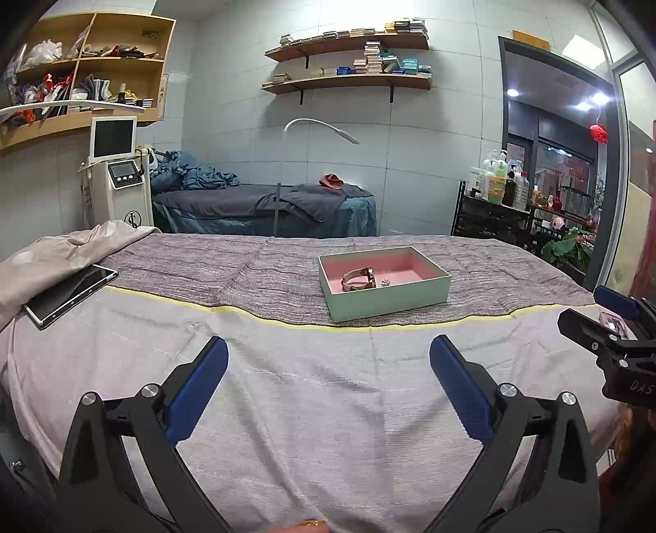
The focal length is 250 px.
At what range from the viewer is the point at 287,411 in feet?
0.684

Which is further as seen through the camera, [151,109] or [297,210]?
[151,109]

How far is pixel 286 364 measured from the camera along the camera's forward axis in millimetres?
264

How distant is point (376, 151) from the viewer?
1.516 metres

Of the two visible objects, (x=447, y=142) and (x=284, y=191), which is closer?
(x=284, y=191)

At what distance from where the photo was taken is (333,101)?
150.8cm

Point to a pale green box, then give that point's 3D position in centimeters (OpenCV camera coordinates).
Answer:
(392, 299), at (9.6, 5.2, 36.5)

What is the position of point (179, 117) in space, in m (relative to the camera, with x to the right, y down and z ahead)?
(-1.699, -1.691, 2.169)

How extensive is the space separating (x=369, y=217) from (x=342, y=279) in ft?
3.129

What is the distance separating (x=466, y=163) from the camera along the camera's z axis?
1283mm

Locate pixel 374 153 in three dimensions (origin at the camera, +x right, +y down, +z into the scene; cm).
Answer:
(31.2, -72.9, 152.7)

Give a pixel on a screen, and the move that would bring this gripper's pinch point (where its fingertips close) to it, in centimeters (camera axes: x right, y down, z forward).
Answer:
[124, 169], offset (-118.5, -59.3, 90.0)

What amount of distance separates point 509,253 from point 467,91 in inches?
47.40

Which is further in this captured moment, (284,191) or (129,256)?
(284,191)

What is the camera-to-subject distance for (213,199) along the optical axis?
1361 millimetres

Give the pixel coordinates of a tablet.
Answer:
(70, 295)

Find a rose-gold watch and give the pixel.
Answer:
(359,280)

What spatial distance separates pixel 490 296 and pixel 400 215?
4.188 feet

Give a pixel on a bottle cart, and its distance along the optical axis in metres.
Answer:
[492, 205], 0.895 metres

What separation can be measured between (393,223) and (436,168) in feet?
1.546

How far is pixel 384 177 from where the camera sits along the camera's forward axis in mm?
1553

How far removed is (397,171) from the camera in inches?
59.17
